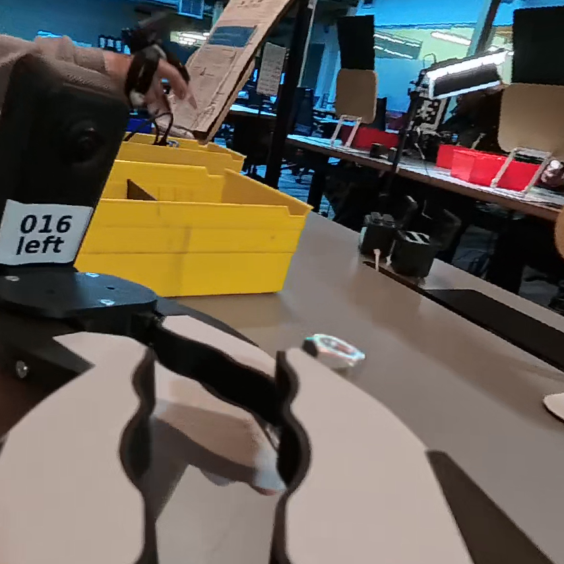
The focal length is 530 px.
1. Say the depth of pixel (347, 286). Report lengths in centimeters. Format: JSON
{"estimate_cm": 72.6}
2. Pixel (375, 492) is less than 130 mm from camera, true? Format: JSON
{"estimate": true}
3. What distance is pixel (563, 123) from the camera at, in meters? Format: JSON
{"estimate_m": 2.069}
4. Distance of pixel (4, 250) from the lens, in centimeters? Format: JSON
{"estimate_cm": 21.4}
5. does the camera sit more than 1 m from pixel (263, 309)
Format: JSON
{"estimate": false}
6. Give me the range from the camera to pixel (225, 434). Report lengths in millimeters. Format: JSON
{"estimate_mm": 151}
